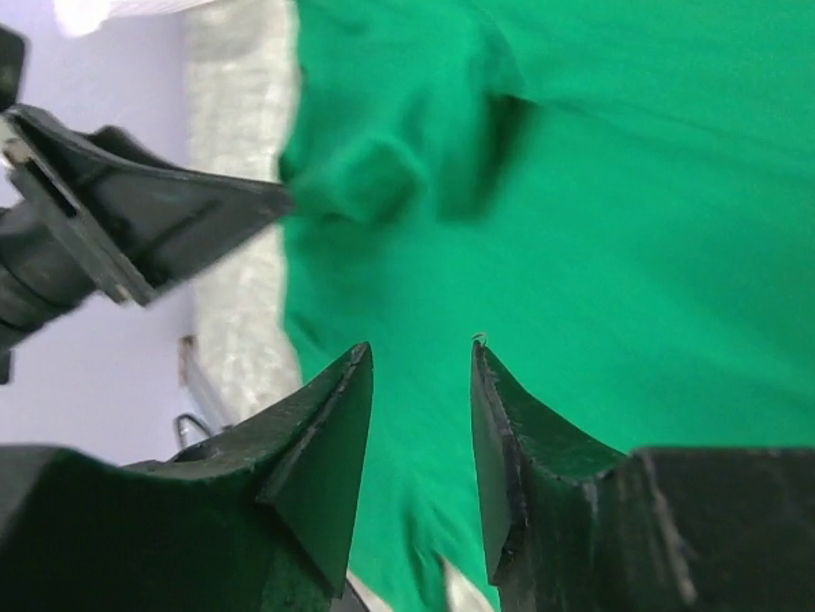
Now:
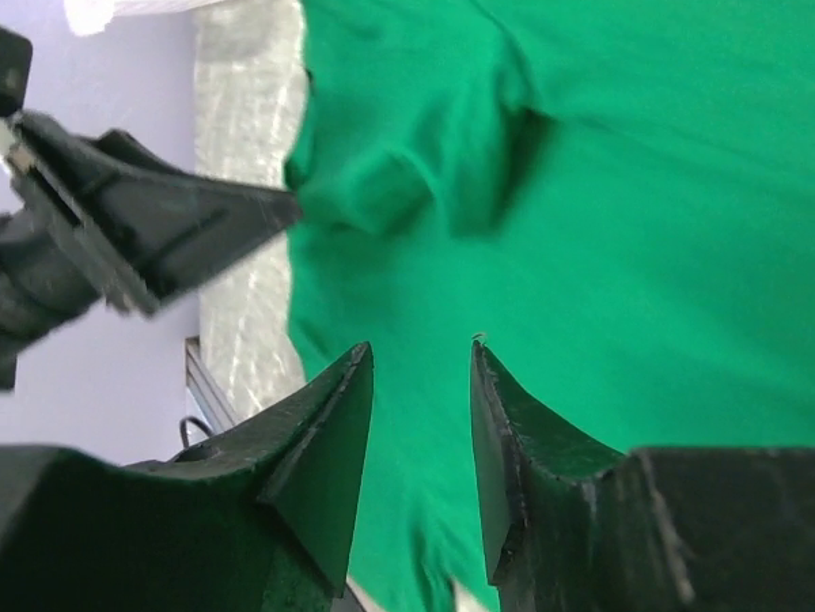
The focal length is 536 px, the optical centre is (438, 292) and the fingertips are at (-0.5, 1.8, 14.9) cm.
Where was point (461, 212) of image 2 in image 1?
[446, 196]
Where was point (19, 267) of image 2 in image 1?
[17, 259]
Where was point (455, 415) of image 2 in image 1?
[442, 394]
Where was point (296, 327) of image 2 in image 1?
[290, 320]
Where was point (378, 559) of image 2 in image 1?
[370, 542]
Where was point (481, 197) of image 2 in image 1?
[465, 182]
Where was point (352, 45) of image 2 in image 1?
[340, 40]
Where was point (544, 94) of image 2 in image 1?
[524, 81]
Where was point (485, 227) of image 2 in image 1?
[470, 211]
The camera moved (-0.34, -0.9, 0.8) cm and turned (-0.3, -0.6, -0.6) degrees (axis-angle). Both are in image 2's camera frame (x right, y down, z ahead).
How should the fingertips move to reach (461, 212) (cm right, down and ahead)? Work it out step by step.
Same point in image 1: (446, 196)
Lens distortion: small
With the camera's turn undone = (446, 196) rotated by (0.3, 0.6, 0.6) degrees = (453, 193)
Disparity in y = 193 - 212 = -19 px
Pixels from centre = 193 - 292 = -99 px
Depth = (focal length × move down - pixels from centre × move ahead) / disparity = (536 × (-0.9) - (-99) × 0.8) / (-19) = (-482.4 - (-79.2)) / (-19) = -403.2 / (-19) = 21.2 cm
Right of the camera = (x - centre x) × depth / focal length = (461 - 438) × 21.2 / 536 = 0.9 cm
Down from the camera = (y - centre y) × depth / focal length = (212 - 292) × 21.2 / 536 = -3.2 cm
Offset = (right, down, depth) - fingertips = (0.9, -3.2, 21.2) - (-0.5, 1.8, 14.9) = (1.4, -5.0, 6.3) cm
Between the fingers? no
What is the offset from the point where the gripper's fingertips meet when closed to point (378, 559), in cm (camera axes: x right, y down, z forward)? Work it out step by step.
Same point in image 1: (370, 542)
Lens distortion: small, but the parallax is too slight for a reliable depth
Estimated depth ≈ 34.8 cm
Right of the camera ≈ -4.0 cm
Down from the camera ≈ 17.5 cm
Offset = (right, down, depth) - fingertips = (-4.0, 17.5, 34.8) - (-0.5, 1.8, 14.9) = (-3.5, 15.7, 19.9) cm
Between the fingers? no
